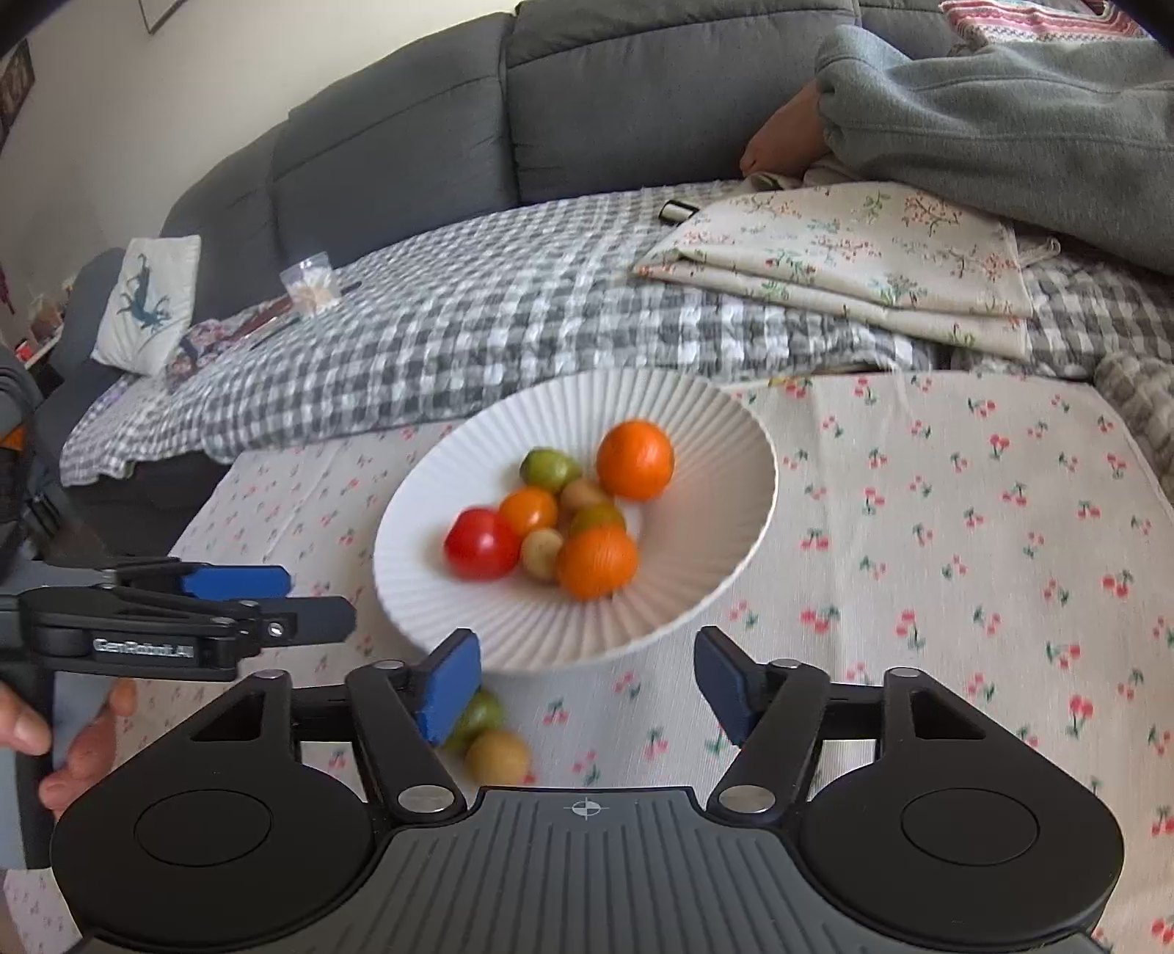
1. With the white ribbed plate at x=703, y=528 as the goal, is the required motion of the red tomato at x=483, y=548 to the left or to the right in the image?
Right.
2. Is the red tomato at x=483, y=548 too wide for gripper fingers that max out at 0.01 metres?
Yes.
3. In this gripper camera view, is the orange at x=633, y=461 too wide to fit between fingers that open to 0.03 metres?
Yes.
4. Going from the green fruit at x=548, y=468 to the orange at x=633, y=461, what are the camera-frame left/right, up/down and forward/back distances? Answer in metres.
Right: 0.045 metres, up: 0.001 metres, back: 0.032 metres.
